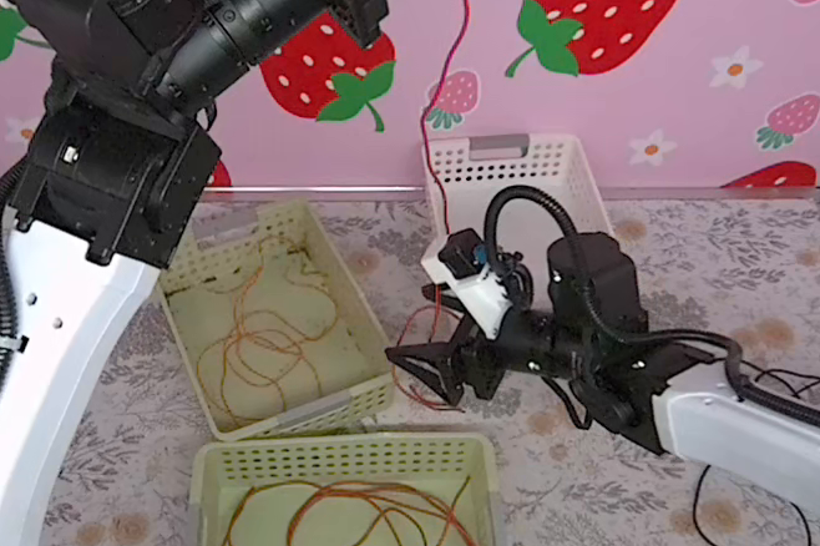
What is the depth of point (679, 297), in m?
1.130
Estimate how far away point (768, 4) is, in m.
1.059
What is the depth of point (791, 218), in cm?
121.9
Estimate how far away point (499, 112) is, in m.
1.172
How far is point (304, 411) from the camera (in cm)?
93.5
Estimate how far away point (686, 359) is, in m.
0.691
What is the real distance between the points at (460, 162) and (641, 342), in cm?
53.5
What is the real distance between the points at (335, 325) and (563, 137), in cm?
39.5
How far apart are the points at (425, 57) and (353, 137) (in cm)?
14.4
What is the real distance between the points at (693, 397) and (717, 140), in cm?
67.9
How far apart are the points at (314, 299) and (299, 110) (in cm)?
24.8
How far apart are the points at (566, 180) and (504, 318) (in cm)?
51.2
